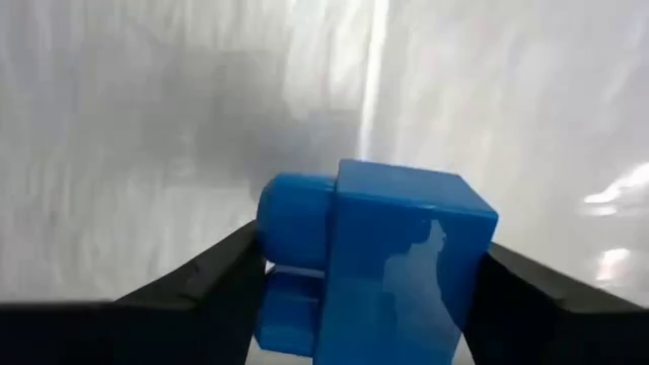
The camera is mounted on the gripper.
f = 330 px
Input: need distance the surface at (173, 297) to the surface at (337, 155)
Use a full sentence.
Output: The surface at (173, 297) and the surface at (337, 155) are 115mm apart.
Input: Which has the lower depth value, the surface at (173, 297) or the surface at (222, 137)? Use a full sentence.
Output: Between the surface at (173, 297) and the surface at (222, 137), the one more in the foreground is the surface at (173, 297).
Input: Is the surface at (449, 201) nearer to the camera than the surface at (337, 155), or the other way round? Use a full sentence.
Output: Depth-wise, of the surface at (337, 155) and the surface at (449, 201), the nearer is the surface at (449, 201).
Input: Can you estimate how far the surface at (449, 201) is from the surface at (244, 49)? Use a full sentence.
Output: The 3D distance between the surface at (244, 49) and the surface at (449, 201) comes to 110mm.
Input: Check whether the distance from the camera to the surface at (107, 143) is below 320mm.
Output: yes
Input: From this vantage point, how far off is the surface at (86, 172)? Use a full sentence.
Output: From the lens, the surface at (86, 172) is about 144mm away.
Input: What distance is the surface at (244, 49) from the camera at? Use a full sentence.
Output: From the viewpoint of this photo, the surface at (244, 49) is 143mm away.
